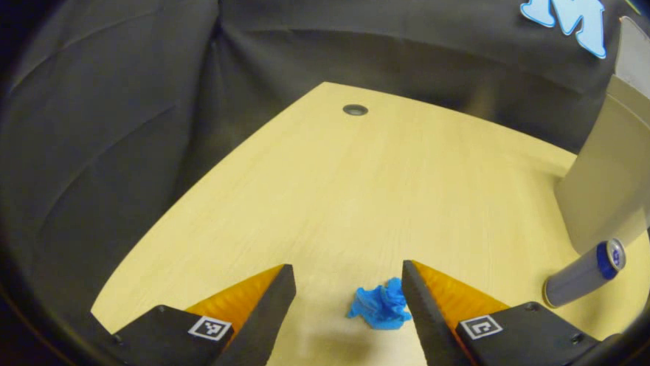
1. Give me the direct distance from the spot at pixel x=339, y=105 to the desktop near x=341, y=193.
0.350 m
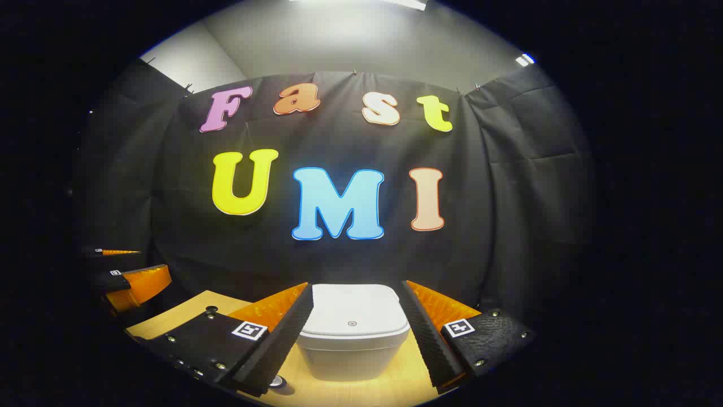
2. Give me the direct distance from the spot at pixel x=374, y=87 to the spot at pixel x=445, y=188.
0.615 m
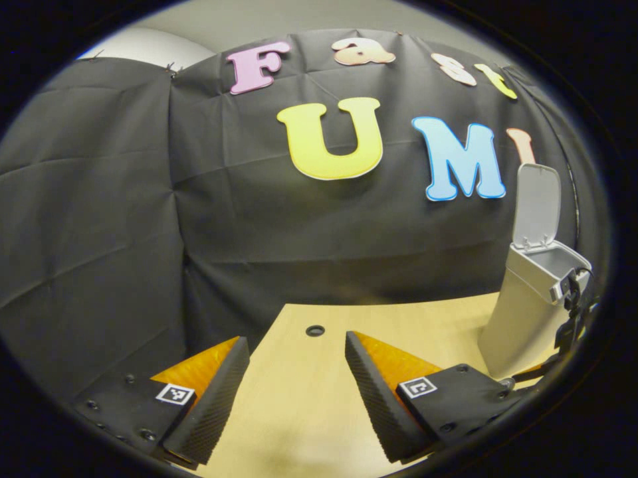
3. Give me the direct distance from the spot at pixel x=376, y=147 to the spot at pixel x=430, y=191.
0.287 m
